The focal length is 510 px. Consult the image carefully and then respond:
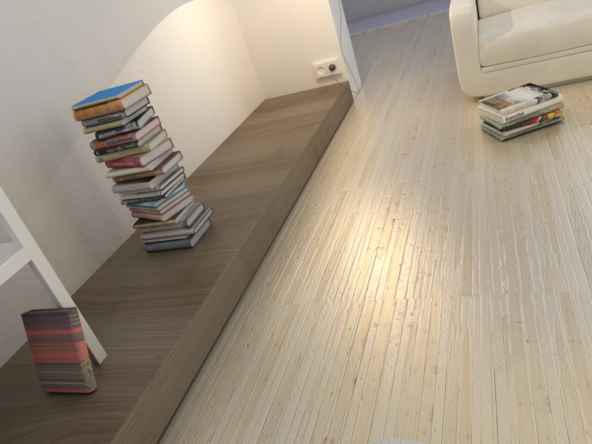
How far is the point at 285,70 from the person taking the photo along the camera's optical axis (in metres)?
3.96

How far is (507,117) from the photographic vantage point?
2.49 metres

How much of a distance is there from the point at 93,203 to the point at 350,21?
5806 millimetres

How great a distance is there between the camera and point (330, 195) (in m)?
2.63

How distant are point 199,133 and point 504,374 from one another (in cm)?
237

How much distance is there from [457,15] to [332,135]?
1008 millimetres

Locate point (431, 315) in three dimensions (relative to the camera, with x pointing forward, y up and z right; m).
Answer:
(1.64, -0.30, 0.43)

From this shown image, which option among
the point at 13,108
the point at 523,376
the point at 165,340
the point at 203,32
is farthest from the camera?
the point at 203,32

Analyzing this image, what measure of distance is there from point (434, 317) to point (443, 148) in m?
1.32

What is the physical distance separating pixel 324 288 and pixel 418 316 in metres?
0.41

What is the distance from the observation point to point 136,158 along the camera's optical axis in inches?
80.1

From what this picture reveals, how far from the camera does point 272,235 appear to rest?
2366 mm

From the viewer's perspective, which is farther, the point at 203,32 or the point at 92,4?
the point at 203,32

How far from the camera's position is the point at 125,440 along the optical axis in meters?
1.40

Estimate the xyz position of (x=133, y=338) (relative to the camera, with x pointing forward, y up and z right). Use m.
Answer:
(1.74, -0.40, -0.55)

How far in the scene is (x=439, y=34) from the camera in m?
4.97

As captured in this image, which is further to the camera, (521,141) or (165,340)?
(521,141)

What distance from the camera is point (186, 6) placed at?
3.22 metres

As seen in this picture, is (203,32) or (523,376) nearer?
(523,376)

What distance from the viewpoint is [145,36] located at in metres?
2.81

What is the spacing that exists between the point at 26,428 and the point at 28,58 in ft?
4.69

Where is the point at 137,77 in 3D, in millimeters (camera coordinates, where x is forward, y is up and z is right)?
(2709, 762, -838)

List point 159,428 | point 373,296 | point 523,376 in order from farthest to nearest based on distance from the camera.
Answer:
point 373,296
point 159,428
point 523,376
